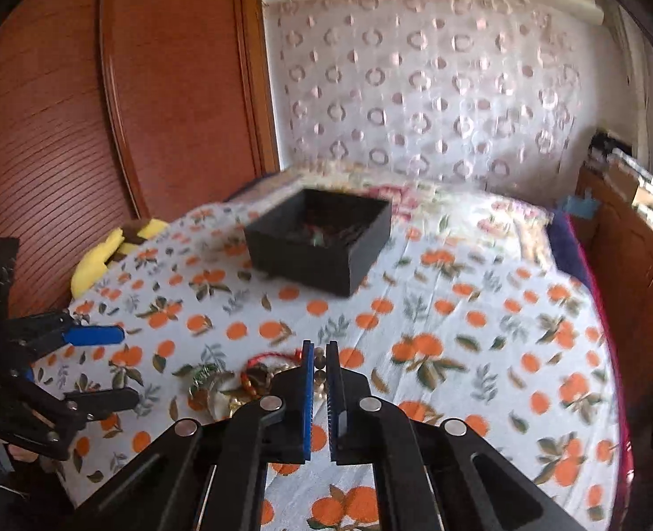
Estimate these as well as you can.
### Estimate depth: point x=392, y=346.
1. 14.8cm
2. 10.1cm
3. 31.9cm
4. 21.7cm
4.

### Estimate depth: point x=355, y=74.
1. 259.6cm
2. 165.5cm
2.

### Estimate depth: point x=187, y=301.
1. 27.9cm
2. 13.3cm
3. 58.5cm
1.

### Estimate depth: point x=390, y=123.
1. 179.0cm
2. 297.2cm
1.

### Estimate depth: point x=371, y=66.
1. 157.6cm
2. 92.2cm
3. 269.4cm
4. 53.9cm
1.

